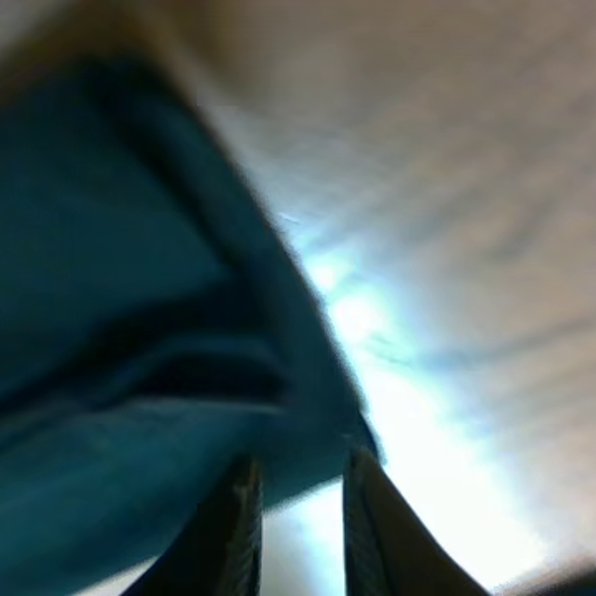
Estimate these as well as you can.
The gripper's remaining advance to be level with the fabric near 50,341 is 0.055m.
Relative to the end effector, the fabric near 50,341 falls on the left.
